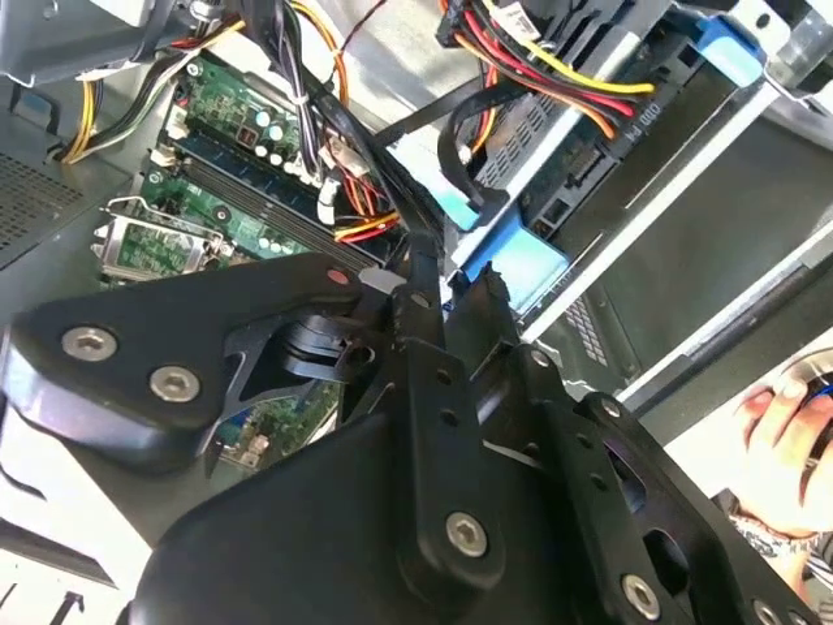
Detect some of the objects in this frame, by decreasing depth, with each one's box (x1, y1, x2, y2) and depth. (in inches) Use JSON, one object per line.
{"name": "green motherboard", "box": [217, 382, 340, 469], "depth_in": 16.7}
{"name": "green motherboard", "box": [116, 167, 308, 277], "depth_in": 12.7}
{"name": "green motherboard", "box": [176, 56, 301, 167], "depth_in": 11.2}
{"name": "red and yellow cable", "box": [344, 177, 367, 216], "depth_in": 10.3}
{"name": "red and yellow cable", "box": [335, 212, 398, 242], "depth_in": 10.0}
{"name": "red and yellow cable", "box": [471, 66, 497, 154], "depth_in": 8.9}
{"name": "blue plastic latch", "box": [463, 208, 569, 314], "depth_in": 6.8}
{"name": "red and yellow cable", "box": [465, 12, 634, 117], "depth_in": 6.0}
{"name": "blue plastic latch", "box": [695, 17, 765, 89], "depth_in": 5.1}

